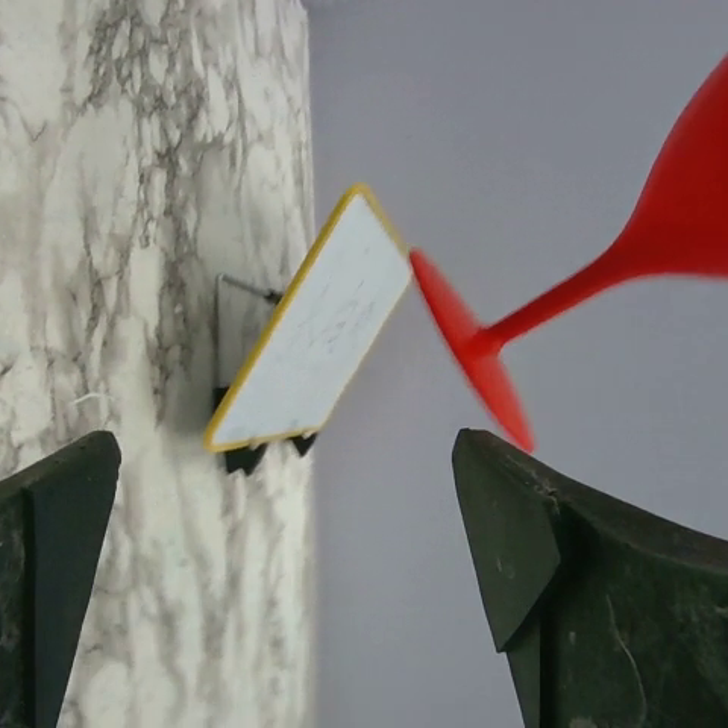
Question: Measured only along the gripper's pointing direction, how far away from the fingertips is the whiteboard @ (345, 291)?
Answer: 273 mm

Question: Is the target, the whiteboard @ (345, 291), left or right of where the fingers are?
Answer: right

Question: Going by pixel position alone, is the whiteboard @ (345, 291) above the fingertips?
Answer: yes

